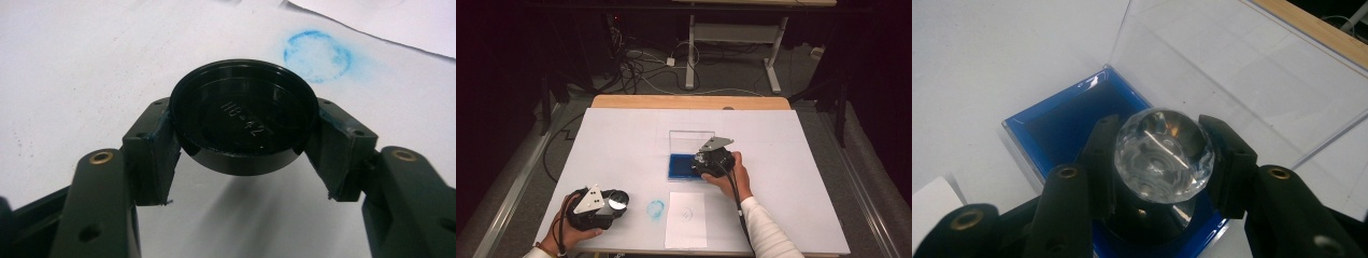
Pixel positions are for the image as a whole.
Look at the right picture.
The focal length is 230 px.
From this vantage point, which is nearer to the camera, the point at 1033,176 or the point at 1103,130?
the point at 1103,130

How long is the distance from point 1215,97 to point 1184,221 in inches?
4.57

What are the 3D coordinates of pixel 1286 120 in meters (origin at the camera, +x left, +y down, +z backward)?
(-0.122, -0.007, -0.194)

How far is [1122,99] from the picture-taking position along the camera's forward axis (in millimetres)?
168

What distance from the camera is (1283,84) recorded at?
21.7 centimetres

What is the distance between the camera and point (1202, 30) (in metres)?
0.247

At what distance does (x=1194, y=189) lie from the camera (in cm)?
8.4

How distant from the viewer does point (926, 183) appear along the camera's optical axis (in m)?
0.138

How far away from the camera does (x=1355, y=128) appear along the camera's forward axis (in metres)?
0.197

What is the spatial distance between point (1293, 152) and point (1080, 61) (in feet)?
0.617

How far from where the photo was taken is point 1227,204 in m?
0.080

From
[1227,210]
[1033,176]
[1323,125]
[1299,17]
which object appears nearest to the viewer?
[1227,210]

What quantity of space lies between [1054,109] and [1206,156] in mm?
110

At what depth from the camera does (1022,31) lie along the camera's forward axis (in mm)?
215

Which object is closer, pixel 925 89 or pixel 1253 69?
pixel 925 89

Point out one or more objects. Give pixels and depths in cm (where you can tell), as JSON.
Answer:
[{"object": "blue ink pad box", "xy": [1058, 121], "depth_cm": 15.3}, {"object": "clear faceted glass stamp", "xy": [1162, 156]}]

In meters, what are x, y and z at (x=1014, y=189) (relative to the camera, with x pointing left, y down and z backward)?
(0.077, 0.037, -0.141)

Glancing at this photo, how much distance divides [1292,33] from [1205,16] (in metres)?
0.101
